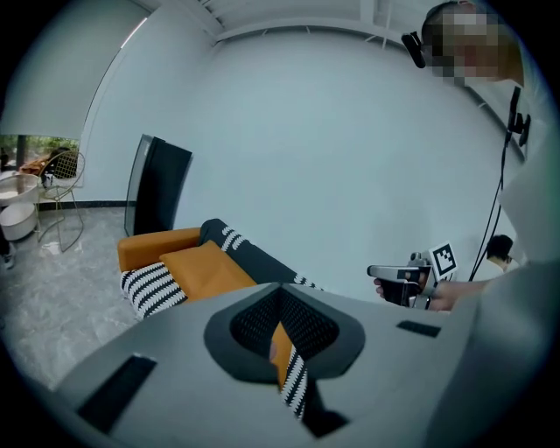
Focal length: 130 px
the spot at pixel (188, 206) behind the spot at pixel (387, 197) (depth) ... 43.6 centimeters
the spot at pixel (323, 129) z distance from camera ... 68.1 centimeters
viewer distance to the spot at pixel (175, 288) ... 52.3 centimeters
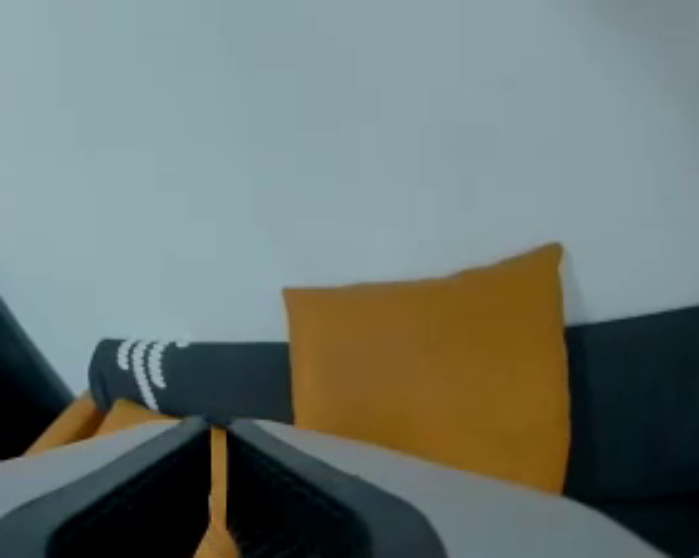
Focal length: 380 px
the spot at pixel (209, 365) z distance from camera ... 72.7 centimeters
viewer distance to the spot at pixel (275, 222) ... 53.8 centimeters
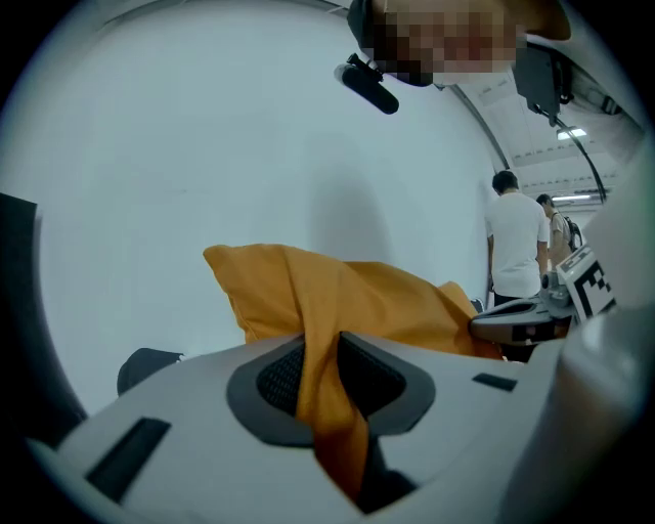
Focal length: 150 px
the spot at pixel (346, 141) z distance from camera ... 37.7 centimeters
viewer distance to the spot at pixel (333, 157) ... 36.3 centimeters
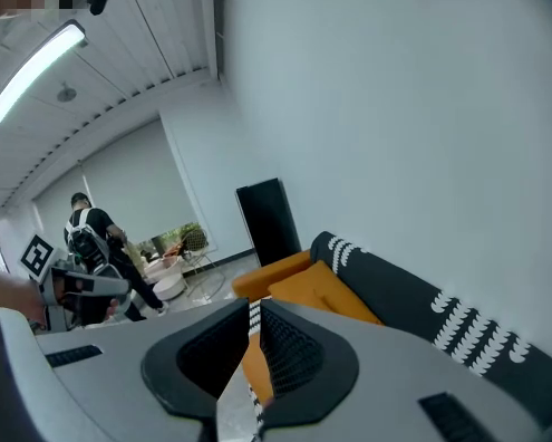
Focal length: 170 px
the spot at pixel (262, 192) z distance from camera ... 140.2 centimeters
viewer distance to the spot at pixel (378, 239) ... 59.7 centimeters
